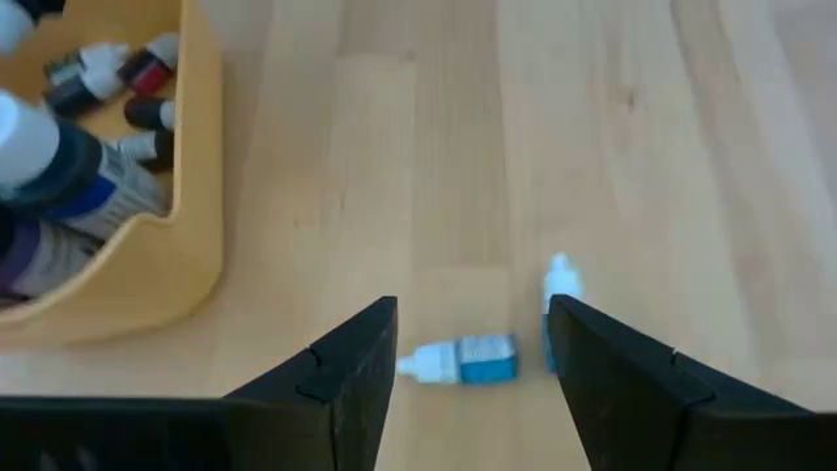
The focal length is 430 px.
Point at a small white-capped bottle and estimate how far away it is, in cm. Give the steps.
Position in the image: (97, 56)
Endpoints: (44, 72), (127, 51)
Span in pixels = √((127 - 44)² + (72 - 51)²) = 86 px
Physical span ≈ 4.9 cm
Depth = focal length × physical span / span in pixels = 430 × 4.9 / 86 = 24.5 cm
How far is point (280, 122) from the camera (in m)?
0.246
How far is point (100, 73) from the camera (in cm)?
25.1
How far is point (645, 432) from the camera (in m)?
0.062
